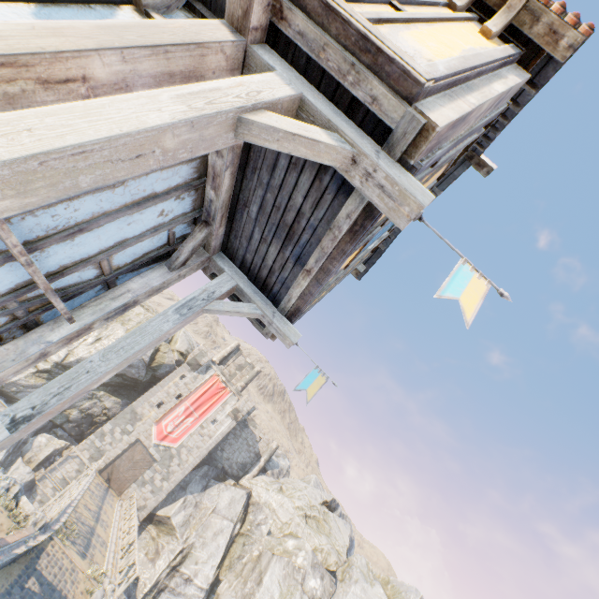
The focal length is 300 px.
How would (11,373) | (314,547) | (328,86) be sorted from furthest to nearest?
1. (314,547)
2. (11,373)
3. (328,86)

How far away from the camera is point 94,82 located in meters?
1.71

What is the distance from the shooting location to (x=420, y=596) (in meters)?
26.0

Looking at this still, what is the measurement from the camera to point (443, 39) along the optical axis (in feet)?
8.71

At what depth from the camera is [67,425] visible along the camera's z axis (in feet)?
92.6

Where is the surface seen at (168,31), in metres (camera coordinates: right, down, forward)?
(-0.84, -1.72, 1.92)

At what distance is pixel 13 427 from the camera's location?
112 inches

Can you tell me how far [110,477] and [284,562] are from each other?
57.9ft

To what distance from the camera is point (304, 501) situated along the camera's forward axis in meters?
34.3

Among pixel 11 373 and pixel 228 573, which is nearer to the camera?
pixel 11 373

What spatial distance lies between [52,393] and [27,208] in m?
2.56

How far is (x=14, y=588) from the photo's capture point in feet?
31.0

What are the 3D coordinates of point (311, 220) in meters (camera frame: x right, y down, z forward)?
(0.12, -0.82, 3.09)

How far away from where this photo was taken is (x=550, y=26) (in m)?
3.30

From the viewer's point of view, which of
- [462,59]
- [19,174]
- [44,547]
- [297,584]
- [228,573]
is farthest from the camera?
[228,573]

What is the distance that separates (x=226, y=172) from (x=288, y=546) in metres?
36.0

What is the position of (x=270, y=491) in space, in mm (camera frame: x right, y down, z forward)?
(-3344, 21814, 33969)

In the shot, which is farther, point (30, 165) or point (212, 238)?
point (212, 238)

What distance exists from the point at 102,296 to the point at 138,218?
111cm

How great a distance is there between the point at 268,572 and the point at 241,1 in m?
35.1

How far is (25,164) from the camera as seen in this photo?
3.93ft

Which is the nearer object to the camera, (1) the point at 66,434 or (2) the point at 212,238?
(2) the point at 212,238

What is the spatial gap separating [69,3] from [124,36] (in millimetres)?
760
